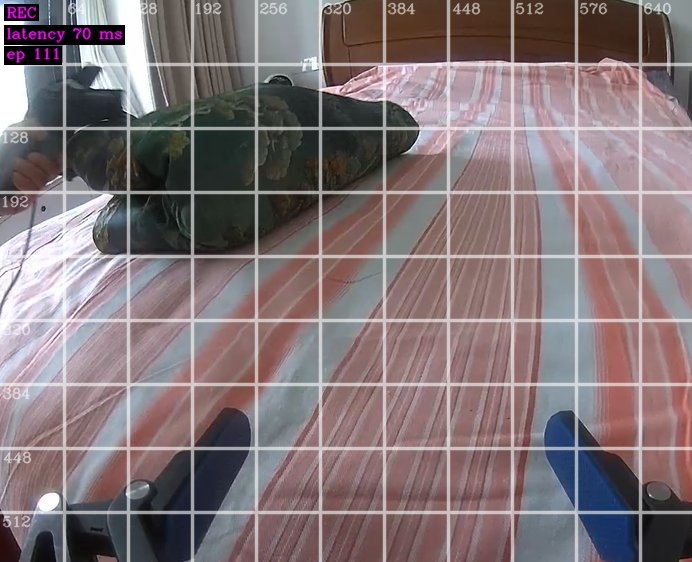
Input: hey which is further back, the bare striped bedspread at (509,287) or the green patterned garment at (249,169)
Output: the green patterned garment
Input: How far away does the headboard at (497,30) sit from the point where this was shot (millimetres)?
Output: 1273mm
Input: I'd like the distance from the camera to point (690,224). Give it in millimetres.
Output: 225mm
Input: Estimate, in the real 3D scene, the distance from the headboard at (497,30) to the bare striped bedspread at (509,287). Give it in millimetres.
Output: 1697mm
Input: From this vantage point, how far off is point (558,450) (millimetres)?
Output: 85mm
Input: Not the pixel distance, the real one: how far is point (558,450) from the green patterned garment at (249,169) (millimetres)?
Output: 270mm
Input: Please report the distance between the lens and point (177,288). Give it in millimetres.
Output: 247mm
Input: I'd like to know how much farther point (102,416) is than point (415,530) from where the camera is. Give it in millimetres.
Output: 59mm
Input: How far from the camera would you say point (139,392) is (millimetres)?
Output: 164mm
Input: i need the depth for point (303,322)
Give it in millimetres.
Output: 191mm
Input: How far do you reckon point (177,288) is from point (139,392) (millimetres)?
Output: 99mm
